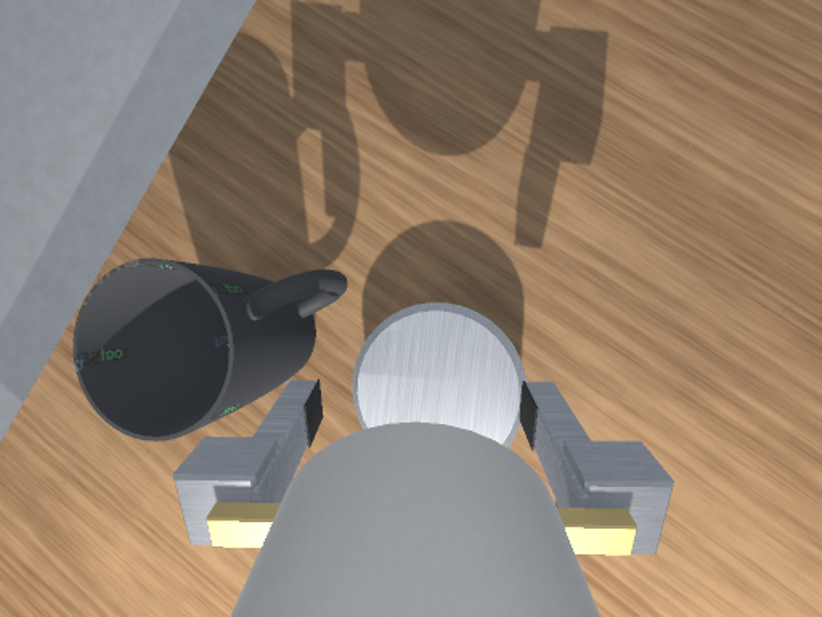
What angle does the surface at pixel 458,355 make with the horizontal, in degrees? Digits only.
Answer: 0
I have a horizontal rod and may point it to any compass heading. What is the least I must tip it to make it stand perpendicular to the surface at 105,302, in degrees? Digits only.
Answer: 0
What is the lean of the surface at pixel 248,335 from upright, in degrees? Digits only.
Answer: 0
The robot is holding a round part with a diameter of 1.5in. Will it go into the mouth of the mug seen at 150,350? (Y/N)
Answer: Y.
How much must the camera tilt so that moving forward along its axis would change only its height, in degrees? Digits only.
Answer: 10
